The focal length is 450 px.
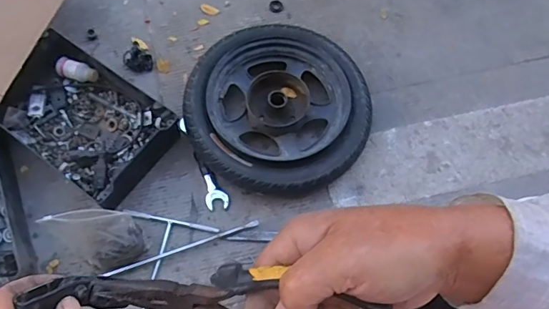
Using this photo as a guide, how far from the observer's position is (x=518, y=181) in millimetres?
890

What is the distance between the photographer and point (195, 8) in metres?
1.031

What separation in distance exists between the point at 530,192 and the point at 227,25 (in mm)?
705

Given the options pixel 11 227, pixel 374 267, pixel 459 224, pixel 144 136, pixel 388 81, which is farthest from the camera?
pixel 388 81

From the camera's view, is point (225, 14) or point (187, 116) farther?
point (225, 14)

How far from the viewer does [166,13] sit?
1.023 m

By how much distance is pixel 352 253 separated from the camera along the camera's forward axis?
218 mm

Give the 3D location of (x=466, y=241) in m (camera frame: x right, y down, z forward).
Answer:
(0.098, 0.045, 0.235)

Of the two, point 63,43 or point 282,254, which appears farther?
point 63,43

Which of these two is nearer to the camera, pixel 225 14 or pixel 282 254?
pixel 282 254

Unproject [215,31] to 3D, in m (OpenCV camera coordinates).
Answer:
(-0.131, -0.269, 1.014)

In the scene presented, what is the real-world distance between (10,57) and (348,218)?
85.0 cm

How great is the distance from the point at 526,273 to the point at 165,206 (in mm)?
685

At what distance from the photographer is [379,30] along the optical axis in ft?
3.352

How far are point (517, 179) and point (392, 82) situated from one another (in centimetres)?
30.5

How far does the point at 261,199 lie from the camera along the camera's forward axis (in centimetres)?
84.9

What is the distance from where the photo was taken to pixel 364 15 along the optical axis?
1039 millimetres

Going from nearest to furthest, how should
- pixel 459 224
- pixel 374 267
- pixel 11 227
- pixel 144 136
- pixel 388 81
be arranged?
pixel 374 267 → pixel 459 224 → pixel 11 227 → pixel 144 136 → pixel 388 81

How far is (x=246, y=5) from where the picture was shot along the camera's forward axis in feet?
3.417

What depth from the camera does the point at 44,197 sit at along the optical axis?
850mm

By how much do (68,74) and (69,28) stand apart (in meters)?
0.169

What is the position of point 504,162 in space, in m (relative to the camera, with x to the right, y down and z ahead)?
(0.442, 0.019, 0.896)

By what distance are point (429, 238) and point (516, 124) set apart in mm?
817
